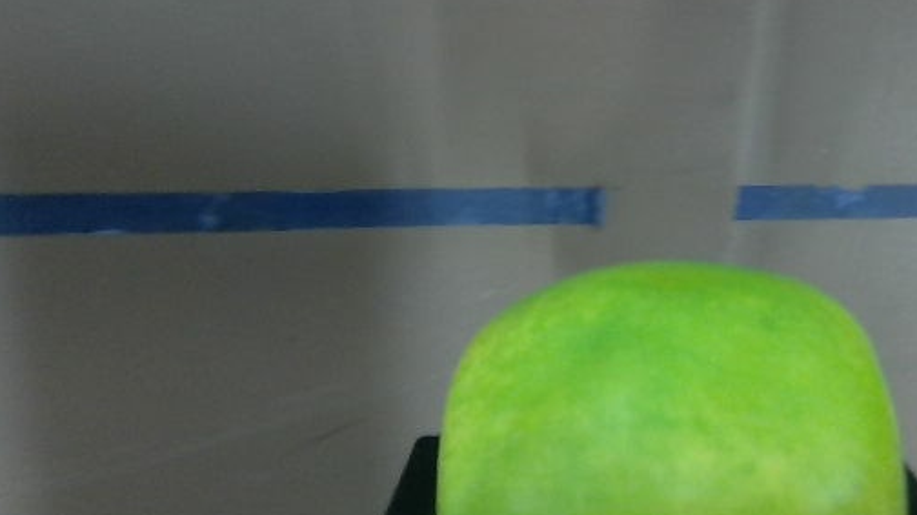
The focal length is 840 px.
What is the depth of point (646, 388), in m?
0.13
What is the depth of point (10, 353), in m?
0.20
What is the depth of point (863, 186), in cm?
23.6
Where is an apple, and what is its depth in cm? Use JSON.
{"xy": [672, 428], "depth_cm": 12.8}
